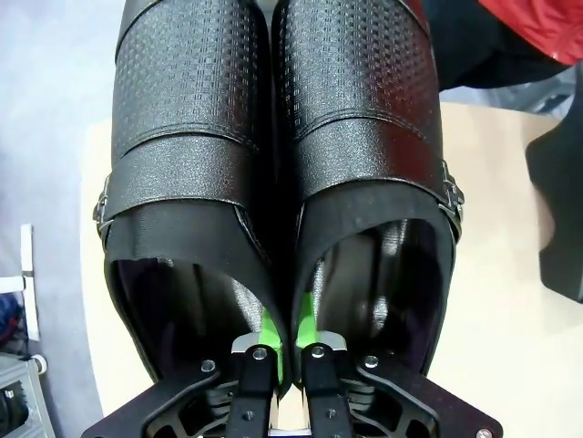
**Question:** the surface at (x=398, y=124) vs the surface at (x=40, y=321), which is further away
**Answer:** the surface at (x=40, y=321)

**Question:** the surface at (x=315, y=355) vs the surface at (x=396, y=234), which is further away
**Answer:** the surface at (x=396, y=234)

**Question:** the surface at (x=62, y=295) vs the shoes @ (x=196, y=137), which is further away
**Answer:** the surface at (x=62, y=295)

